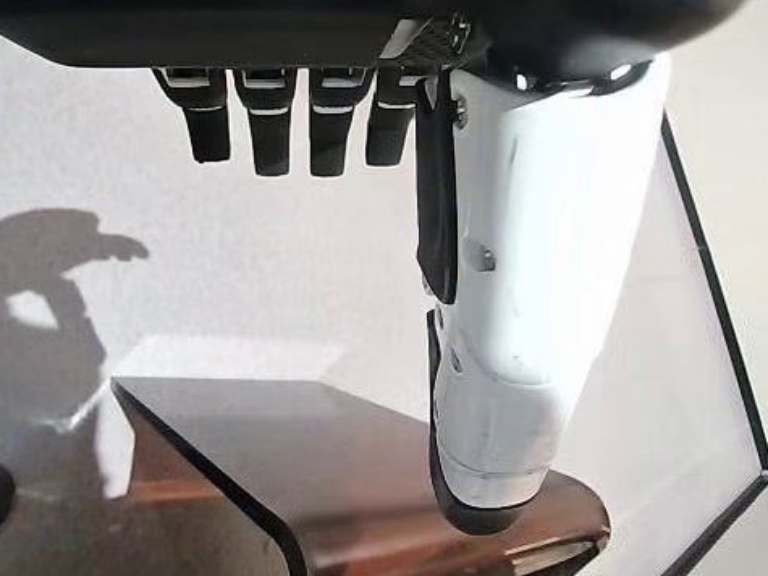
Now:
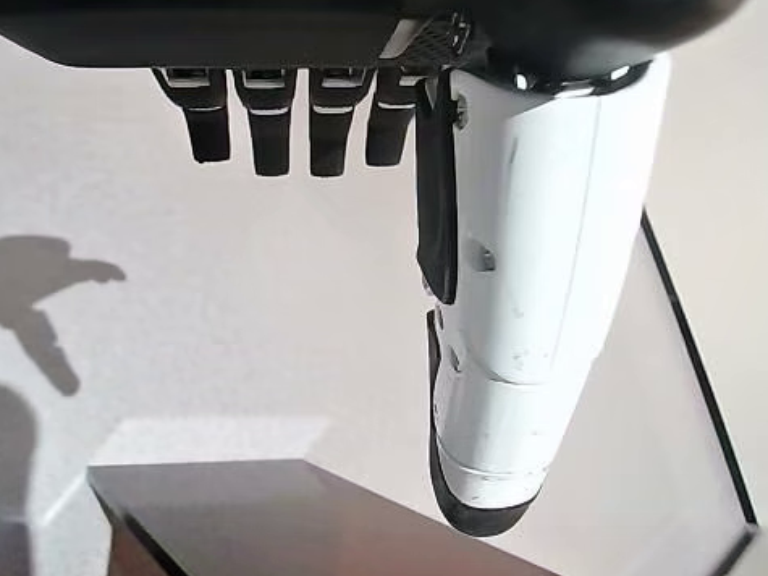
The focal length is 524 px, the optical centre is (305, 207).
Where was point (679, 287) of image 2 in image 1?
[709, 234]
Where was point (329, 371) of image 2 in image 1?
[345, 299]
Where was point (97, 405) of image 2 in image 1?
[120, 321]
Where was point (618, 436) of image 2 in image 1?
[637, 378]
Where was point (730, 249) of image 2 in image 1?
[765, 195]
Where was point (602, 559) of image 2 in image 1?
[614, 494]
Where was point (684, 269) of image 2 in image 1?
[716, 215]
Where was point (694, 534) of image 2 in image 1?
[710, 477]
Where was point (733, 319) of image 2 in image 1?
[764, 267]
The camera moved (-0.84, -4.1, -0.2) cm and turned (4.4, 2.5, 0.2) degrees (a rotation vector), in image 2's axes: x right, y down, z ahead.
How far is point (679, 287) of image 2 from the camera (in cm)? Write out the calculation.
In image 1: (709, 234)
Lens distortion: small
With the camera's turn undone = (709, 234) rotated by (-4.4, -2.5, -0.2) degrees = (676, 272)
Shift in y = 272 - 287 = -15 px
Pixels from centre = 272 - 207 = 65 px
Depth = (focal length * move down - pixels from centre * move ahead) / shift = (524 * (-4.1) - 65 * (-0.2)) / (-15) = (-2148.4 - (-13)) / (-15) = -2135.4 / (-15) = 142.4 cm
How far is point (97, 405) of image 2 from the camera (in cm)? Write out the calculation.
In image 1: (120, 321)
Lens distortion: small
With the camera's turn undone = (120, 321) rotated by (-4.4, -2.5, -0.2) degrees = (90, 367)
Shift in y = 367 - 405 = -38 px
Pixels from centre = 367 - 207 = 160 px
Depth = (focal length * move down - pixels from centre * move ahead) / shift = (524 * (-4.1) - 160 * (-0.2)) / (-38) = (-2148.4 - (-32)) / (-38) = -2116.4 / (-38) = 55.7 cm
